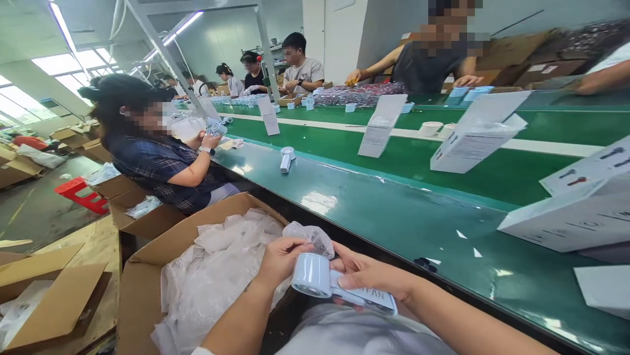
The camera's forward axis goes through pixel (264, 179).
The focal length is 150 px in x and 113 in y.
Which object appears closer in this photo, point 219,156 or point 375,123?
point 375,123

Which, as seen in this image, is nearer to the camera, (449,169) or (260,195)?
(449,169)

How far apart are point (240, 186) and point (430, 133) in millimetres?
925

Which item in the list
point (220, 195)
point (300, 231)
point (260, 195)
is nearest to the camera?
point (300, 231)

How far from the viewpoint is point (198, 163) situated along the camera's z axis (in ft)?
2.412

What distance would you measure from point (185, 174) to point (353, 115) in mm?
1061

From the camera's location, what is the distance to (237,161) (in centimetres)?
84.7

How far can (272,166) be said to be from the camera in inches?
29.02

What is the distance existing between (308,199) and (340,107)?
1005 millimetres

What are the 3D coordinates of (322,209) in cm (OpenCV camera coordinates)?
(17.3, 12.1, 46.4)

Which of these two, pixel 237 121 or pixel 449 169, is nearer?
pixel 449 169

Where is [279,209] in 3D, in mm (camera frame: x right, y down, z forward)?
(128, 334, 1283)

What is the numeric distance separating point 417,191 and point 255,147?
0.705m

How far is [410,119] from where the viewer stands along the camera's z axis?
808 mm

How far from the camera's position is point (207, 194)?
0.887 meters

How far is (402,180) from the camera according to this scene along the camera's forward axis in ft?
1.577

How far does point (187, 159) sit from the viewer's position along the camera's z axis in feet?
2.397

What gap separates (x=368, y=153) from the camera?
0.586m

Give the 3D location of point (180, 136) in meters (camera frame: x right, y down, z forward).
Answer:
(-0.673, -0.449, 1.238)

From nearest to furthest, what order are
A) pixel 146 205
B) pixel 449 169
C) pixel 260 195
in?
pixel 449 169 < pixel 260 195 < pixel 146 205

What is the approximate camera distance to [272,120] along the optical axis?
87.8 centimetres

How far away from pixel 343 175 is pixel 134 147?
77.3cm

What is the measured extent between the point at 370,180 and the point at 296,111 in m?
1.064
